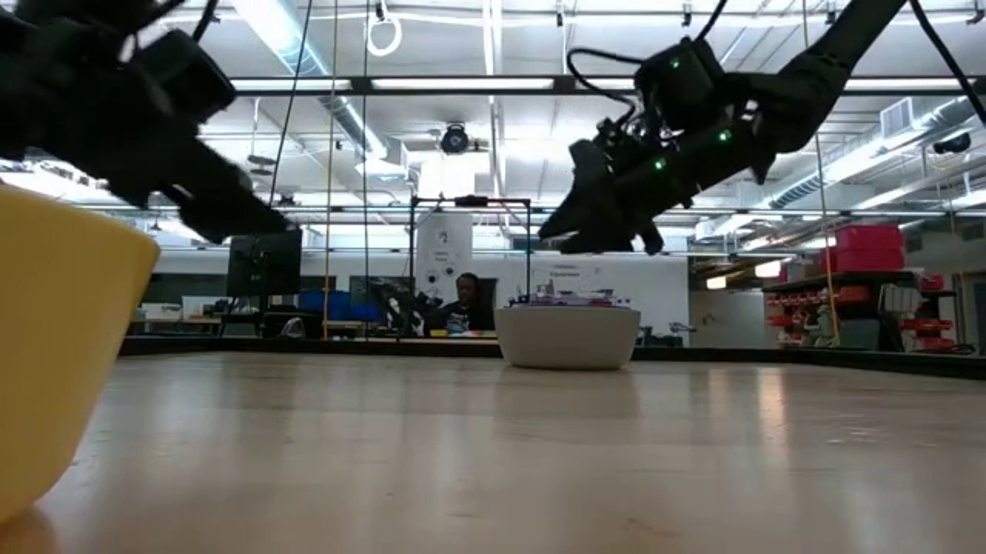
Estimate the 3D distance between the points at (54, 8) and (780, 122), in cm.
53.8
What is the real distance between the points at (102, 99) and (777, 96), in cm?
47.5
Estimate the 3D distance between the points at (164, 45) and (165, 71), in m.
0.021
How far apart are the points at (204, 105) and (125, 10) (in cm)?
7.7
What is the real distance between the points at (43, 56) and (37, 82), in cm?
1.3
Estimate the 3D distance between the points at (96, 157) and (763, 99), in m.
0.477
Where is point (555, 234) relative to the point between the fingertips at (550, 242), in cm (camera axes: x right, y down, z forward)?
0.0, -0.5, -3.7
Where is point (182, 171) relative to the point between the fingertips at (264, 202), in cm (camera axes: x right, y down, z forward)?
-2.6, -1.1, -4.2
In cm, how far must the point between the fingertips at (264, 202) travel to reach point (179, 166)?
5.2
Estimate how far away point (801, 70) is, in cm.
42.5
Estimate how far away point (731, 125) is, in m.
0.440
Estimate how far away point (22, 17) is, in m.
0.319
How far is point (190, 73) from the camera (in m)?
0.337
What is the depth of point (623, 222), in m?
0.540
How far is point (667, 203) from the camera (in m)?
0.477
